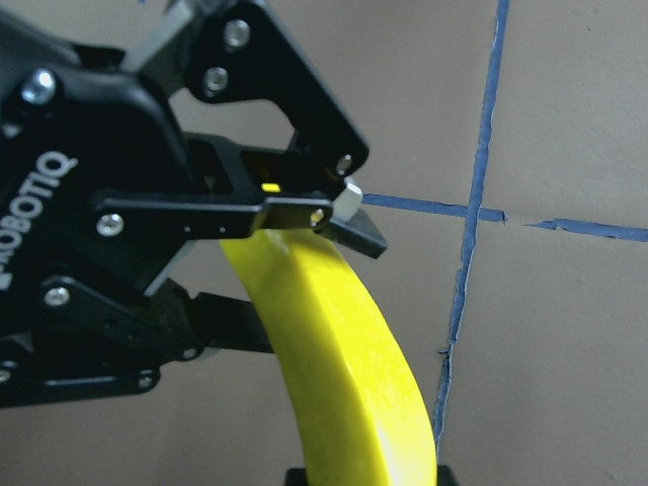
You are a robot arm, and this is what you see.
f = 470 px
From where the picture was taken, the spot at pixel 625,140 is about 362 mm away.
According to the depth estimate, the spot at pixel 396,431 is 111 mm from the camera.
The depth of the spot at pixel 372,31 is 452 mm.
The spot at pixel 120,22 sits 536 mm from the camera.
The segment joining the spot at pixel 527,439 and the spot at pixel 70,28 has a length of 628 mm.
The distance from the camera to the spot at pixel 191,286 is 399 mm.
